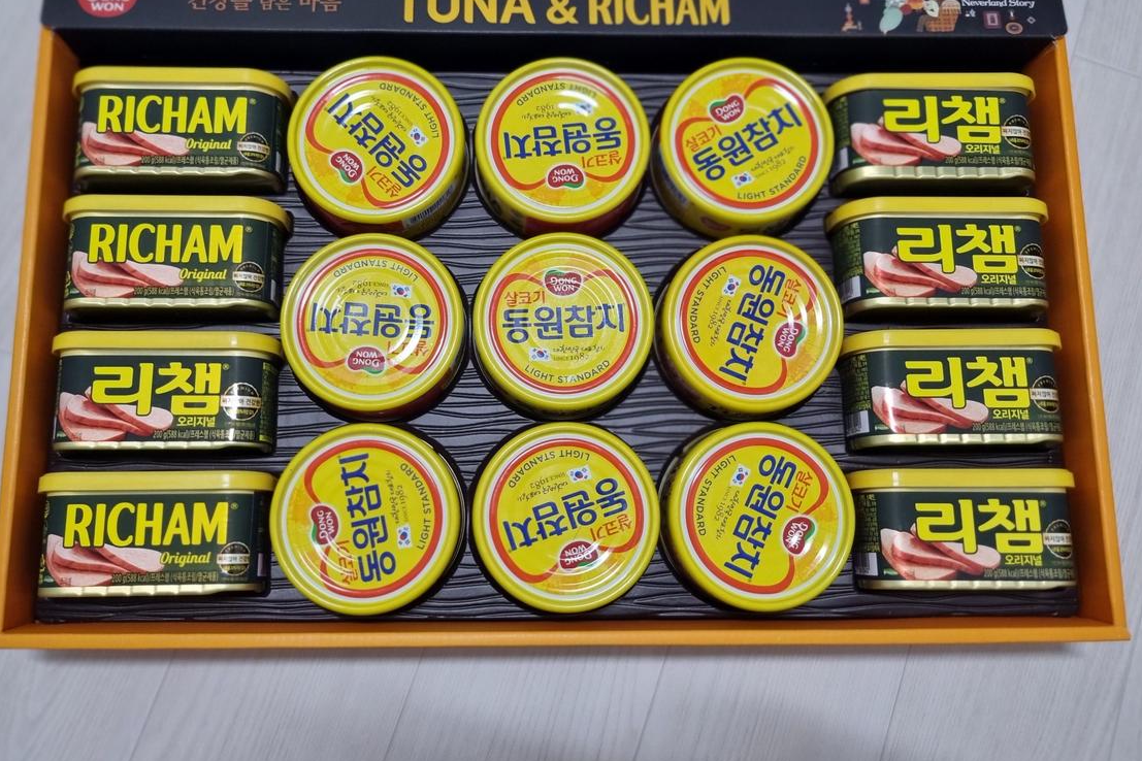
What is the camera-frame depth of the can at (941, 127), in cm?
48.0
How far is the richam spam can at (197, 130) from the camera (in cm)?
49.9
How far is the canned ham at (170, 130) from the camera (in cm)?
49.9
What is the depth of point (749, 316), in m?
0.449
